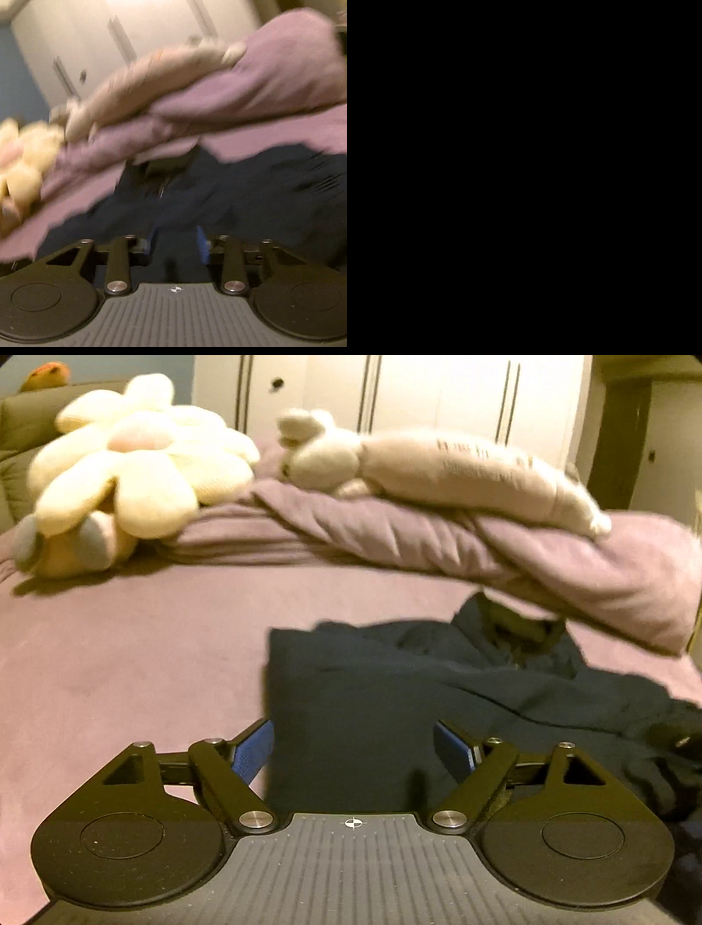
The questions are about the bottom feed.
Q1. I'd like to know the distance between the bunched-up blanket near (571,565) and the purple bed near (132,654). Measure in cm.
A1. 66.4

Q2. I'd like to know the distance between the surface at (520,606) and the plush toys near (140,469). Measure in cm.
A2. 69.8

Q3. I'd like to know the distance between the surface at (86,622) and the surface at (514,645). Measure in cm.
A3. 57.9

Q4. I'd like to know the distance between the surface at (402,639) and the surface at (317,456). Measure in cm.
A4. 39.4

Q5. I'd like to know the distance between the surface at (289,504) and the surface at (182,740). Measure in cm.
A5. 41.4

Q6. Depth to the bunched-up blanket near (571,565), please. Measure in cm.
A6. 46.2

